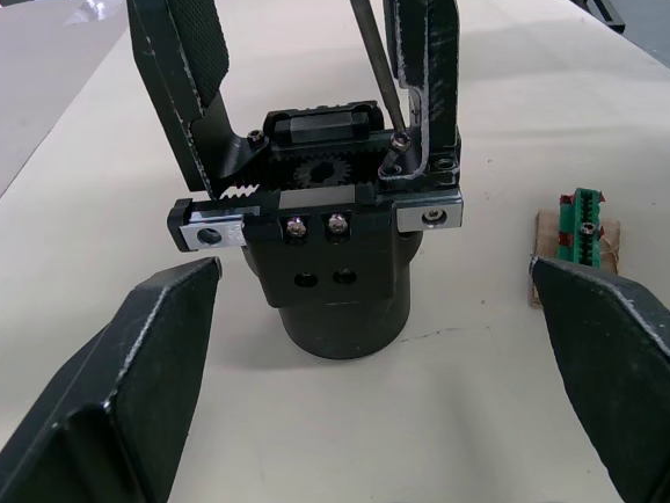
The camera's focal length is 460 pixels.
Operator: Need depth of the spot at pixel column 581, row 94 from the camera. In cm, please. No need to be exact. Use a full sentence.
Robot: In camera coordinates, the spot at pixel column 581, row 94 has a depth of 25 centimeters.
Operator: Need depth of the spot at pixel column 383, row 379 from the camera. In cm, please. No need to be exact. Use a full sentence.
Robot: In camera coordinates, the spot at pixel column 383, row 379 has a depth of 14 centimeters.
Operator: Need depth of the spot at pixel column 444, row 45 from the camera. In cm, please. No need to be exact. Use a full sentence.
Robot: In camera coordinates, the spot at pixel column 444, row 45 has a depth of 8 centimeters.
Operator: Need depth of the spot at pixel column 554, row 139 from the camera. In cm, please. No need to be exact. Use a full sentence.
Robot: In camera coordinates, the spot at pixel column 554, row 139 has a depth of 22 centimeters.
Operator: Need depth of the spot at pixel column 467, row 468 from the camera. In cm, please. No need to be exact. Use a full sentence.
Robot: In camera coordinates, the spot at pixel column 467, row 468 has a depth of 12 centimeters.
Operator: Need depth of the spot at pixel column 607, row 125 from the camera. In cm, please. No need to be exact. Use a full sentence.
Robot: In camera coordinates, the spot at pixel column 607, row 125 has a depth of 22 centimeters.
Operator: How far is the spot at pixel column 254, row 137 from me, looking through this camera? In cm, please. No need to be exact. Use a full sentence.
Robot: From where the picture was taken, the spot at pixel column 254, row 137 is about 12 centimeters away.
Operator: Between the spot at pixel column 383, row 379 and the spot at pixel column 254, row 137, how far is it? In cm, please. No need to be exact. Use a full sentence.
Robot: Measured in 3D, the distance from the spot at pixel column 254, row 137 to the spot at pixel column 383, row 379 is 8 centimeters.
